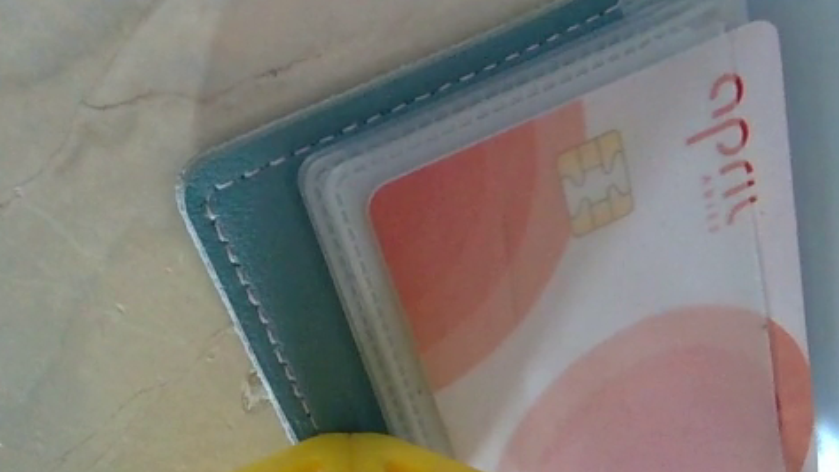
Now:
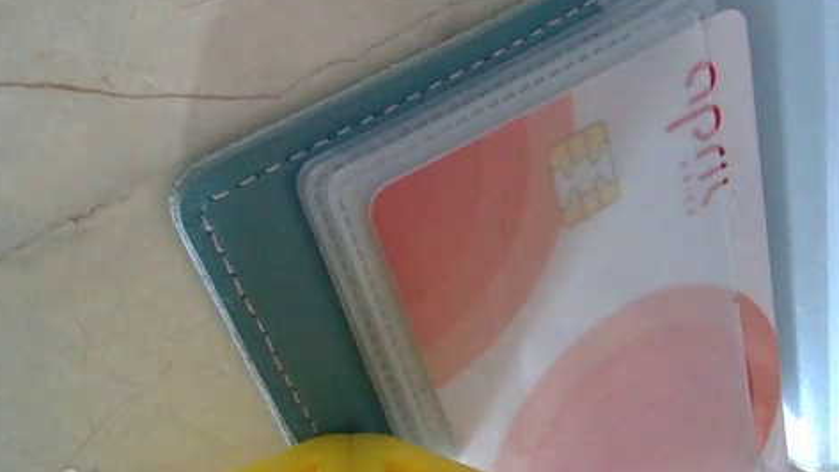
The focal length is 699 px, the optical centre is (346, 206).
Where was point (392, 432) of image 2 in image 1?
moved
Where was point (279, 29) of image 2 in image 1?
out of view
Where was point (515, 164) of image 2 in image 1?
moved
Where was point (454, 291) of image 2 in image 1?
moved
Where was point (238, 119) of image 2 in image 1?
out of view
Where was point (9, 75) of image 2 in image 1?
out of view
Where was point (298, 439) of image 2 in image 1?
moved
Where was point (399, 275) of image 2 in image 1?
moved
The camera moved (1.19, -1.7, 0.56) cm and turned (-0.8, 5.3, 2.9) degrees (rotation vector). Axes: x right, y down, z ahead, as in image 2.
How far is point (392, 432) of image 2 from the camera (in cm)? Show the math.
Same point in image 1: it moved, so can't triangulate
Estimated depth ≈ 8.8 cm
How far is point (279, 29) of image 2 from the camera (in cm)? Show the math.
Same point in image 1: out of view, so can't triangulate
Estimated depth ≈ 7.5 cm
